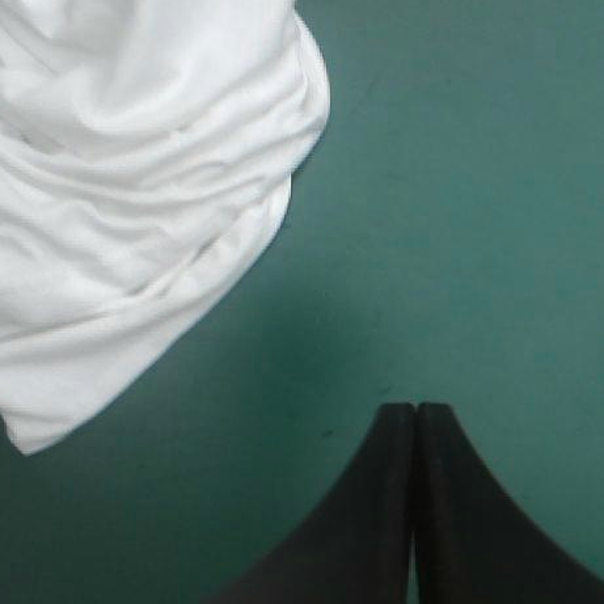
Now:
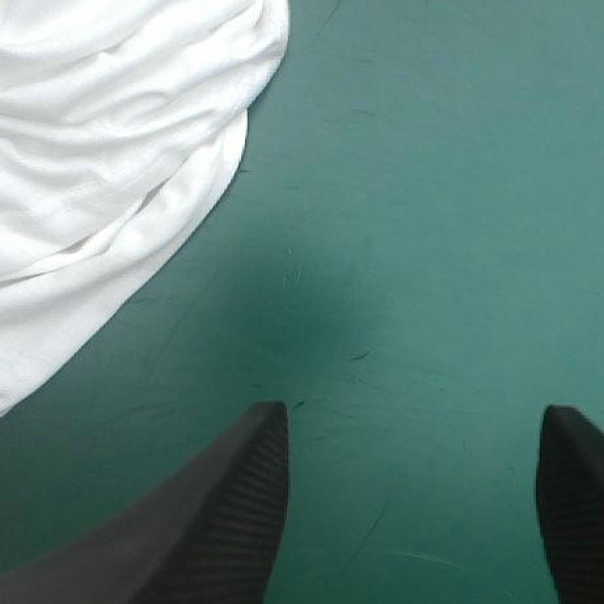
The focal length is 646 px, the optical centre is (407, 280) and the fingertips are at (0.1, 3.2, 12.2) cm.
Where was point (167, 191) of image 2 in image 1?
[219, 244]
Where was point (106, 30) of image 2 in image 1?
[178, 113]
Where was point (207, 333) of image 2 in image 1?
[248, 367]
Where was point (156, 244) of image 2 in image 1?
[207, 289]
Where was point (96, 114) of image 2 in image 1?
[166, 180]
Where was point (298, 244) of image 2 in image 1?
[331, 289]
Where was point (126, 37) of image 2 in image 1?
[195, 118]
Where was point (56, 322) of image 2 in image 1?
[117, 356]
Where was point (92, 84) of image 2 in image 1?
[164, 156]
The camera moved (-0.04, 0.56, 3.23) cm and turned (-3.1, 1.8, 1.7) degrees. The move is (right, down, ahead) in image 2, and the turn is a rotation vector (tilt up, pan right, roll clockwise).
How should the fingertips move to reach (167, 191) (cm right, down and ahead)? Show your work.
In image 1: (219, 244)
Lens distortion: small
Corrected for the turn = (219, 244) rotated by (3.1, -1.8, -1.7) degrees = (194, 214)
Shift in x = 194 - 167 = 27 px
Pixels from centre = 194 - 407 = -213 px
Depth = (focal length × move right - pixels from centre × move ahead) / shift = (646 × (-0.04) - (-213) × 3.23) / 27 = (-25.84 - (-687.99)) / 27 = 662.15 / 27 = 24.5 cm
Right of the camera = (x - centre x) × depth / focal length = (167 - 407) × 24.5 / 646 = -9.1 cm
Down from the camera = (y - centre y) × depth / focal length = (191 - 280) × 24.5 / 646 = -3.4 cm
Offset = (right, down, depth) - fingertips = (-9.1, -3.4, 24.5) - (0.1, 3.2, 12.2) = (-9.2, -6.6, 12.3) cm
Between the fingers? no
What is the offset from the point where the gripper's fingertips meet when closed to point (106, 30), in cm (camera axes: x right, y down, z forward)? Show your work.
In image 1: (178, 113)
Lens distortion: small
Corrected for the turn = (178, 113) rotated by (3.1, -1.8, -1.7) degrees = (146, 80)
Shift in y = 80 - 30 = 50 px
Pixels from centre = 80 - 280 = -200 px
Depth = (focal length × move down - pixels from centre × move ahead) / shift = (646 × 0.56 - (-200) × 3.23) / 50 = (361.76 - (-646)) / 50 = 1007.76 / 50 = 20.2 cm
Right of the camera ≈ -9.3 cm
Down from the camera ≈ -7.7 cm
Offset = (right, down, depth) - fingertips = (-9.3, -7.7, 20.2) - (0.1, 3.2, 12.2) = (-9.4, -10.9, 8.0) cm
Between the fingers? no
